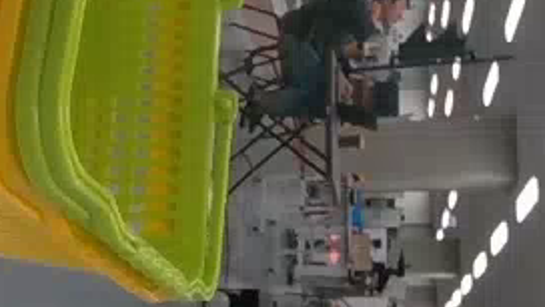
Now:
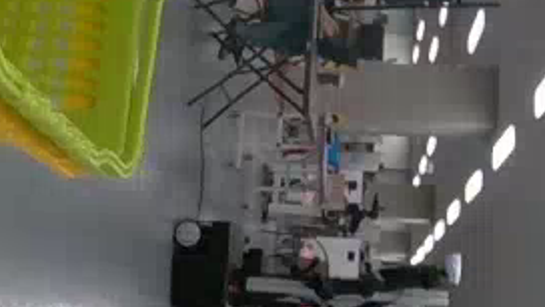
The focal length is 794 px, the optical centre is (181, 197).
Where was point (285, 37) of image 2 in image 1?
[304, 102]
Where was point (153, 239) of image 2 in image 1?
out of view
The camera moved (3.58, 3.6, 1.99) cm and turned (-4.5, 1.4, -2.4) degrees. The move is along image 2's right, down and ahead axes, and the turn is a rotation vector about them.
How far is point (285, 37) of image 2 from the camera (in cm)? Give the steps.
In image 1: (304, 102)
Lens distortion: small
With the camera's turn undone = (304, 102) rotated by (4.5, -1.4, 2.4) degrees = (291, 43)
Parallax in x = 291 - 285 = 6 px, too small to triangulate
Estimated depth: about 484.0 cm
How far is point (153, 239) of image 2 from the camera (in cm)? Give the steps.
In image 1: out of view, so can't triangulate
Estimated depth: about 413.6 cm
